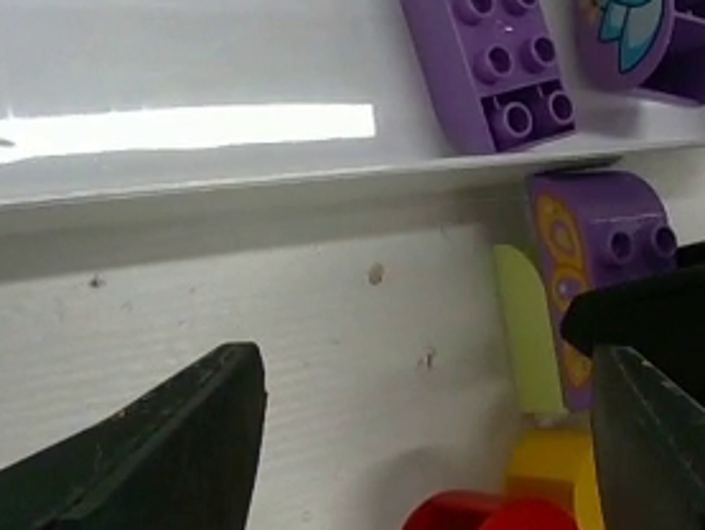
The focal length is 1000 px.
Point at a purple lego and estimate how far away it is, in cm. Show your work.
Location: (469, 1)
Edges: (419, 52), (540, 14)
Apparent size = √((540 - 419)² + (52 - 14)²) = 127 px
Real size ≈ 3.5 cm
Distance from the camera = focal length × real size / apparent size = 1000 × 3.5 / 127 = 27.6 cm
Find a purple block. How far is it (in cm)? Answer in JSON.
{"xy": [607, 233], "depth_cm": 25.1}
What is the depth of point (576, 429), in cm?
27.0
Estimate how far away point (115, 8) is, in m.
0.225
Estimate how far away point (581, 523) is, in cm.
24.6
